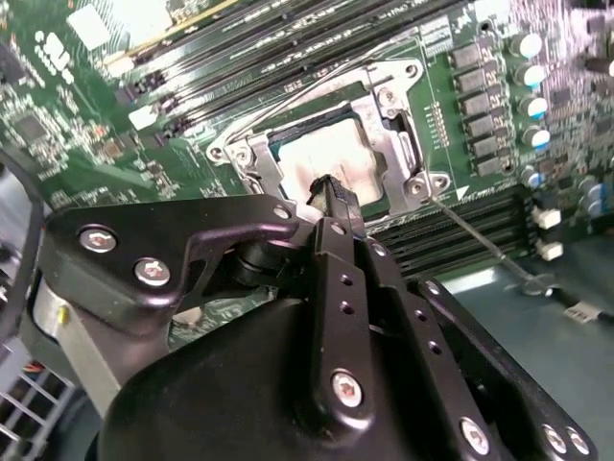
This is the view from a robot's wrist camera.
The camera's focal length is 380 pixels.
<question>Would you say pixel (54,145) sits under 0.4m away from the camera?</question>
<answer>yes</answer>
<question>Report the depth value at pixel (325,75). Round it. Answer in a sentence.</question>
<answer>It's 0.16m away.</answer>
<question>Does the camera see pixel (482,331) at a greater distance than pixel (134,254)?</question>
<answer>yes</answer>
